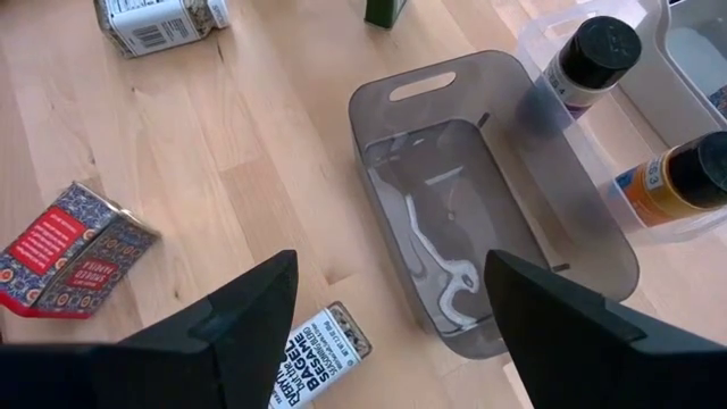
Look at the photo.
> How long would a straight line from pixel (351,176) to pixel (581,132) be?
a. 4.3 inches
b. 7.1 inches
b
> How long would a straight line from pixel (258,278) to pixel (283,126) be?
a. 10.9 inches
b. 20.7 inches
a
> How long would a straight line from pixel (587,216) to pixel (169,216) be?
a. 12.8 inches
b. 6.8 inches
a
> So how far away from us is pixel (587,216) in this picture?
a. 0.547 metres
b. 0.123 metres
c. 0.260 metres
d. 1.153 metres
c
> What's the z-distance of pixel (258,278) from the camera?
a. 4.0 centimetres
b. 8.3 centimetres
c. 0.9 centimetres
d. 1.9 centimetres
b
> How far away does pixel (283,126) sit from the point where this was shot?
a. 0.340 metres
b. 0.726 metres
a
